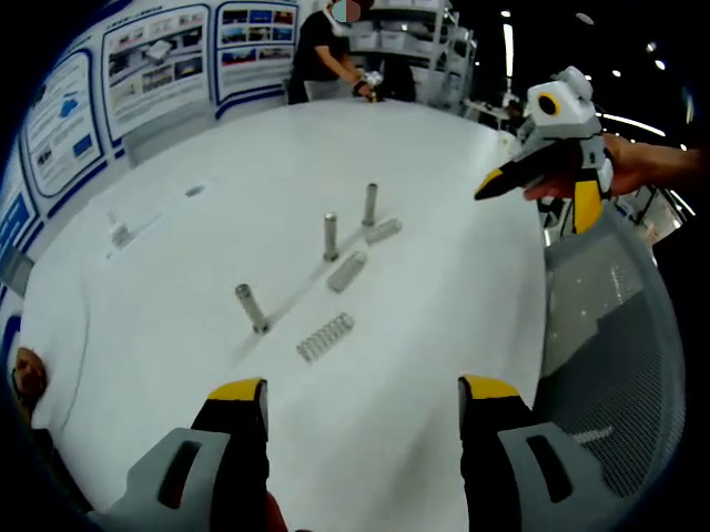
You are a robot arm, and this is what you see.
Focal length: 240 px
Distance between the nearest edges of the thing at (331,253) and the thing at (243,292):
0.094 m
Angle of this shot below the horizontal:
47°
